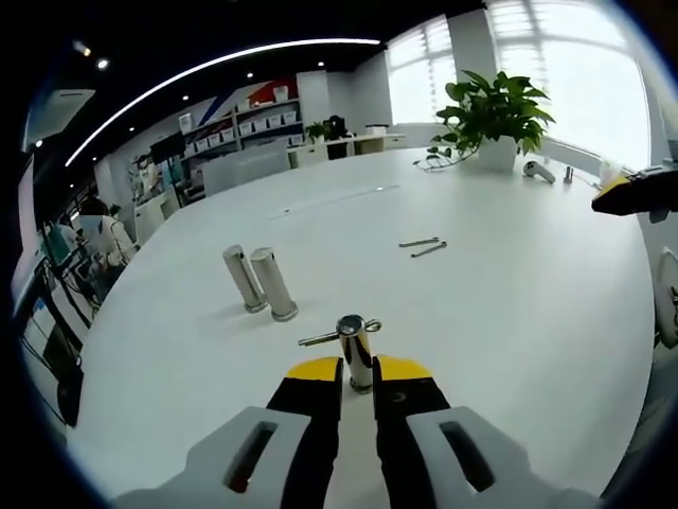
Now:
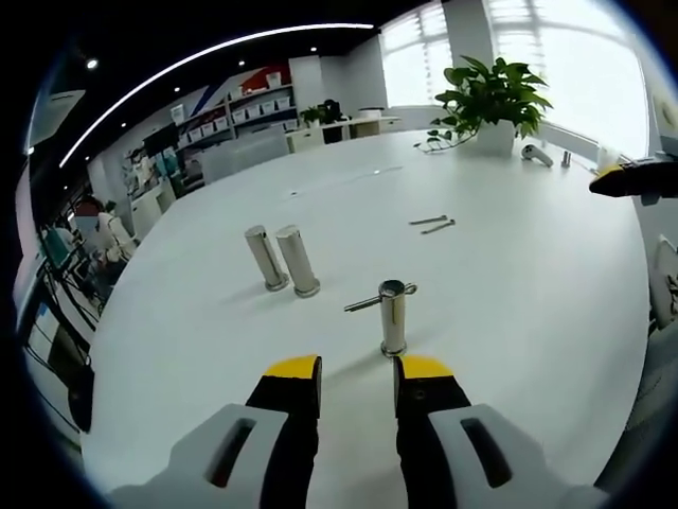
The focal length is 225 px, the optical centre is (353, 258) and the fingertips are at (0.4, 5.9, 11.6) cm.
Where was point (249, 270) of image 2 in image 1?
[230, 289]
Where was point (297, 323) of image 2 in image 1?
[271, 347]
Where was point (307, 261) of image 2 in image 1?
[283, 285]
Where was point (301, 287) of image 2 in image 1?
[277, 311]
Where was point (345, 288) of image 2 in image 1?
[323, 313]
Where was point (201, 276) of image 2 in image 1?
[188, 291]
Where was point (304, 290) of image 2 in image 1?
[280, 313]
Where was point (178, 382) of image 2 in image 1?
[161, 392]
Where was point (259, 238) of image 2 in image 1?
[236, 258]
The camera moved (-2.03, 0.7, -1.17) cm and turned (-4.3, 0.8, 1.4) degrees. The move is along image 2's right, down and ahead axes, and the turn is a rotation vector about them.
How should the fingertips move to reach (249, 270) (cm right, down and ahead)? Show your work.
Same point in image 1: (230, 289)
Lens distortion: too large to triangulate
Estimated depth: about 24.9 cm
Right of the camera: about -12.5 cm
Down from the camera: about 1.5 cm
From the fingertips = (right, down, depth) - fingertips = (-12.5, 1.5, 24.9) - (0.4, 5.9, 11.6) = (-12.9, -4.4, 13.3) cm
If I closed now, would that point be between the fingertips? no
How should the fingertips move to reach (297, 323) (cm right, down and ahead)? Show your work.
Same point in image 1: (271, 347)
Lens distortion: too large to triangulate
Estimated depth: about 18.0 cm
Right of the camera: about -4.8 cm
Down from the camera: about 5.5 cm
From the fingertips = (right, down, depth) - fingertips = (-4.8, 5.5, 18.0) - (0.4, 5.9, 11.6) = (-5.2, -0.4, 6.4) cm
If I closed now, would that point be between the fingertips? no
